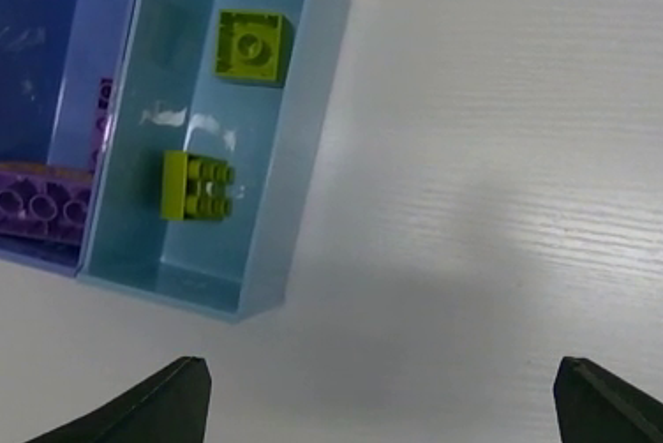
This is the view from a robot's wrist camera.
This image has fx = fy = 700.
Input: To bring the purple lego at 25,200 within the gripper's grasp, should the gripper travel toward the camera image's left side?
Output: yes
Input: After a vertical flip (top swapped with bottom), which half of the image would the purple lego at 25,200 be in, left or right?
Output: left
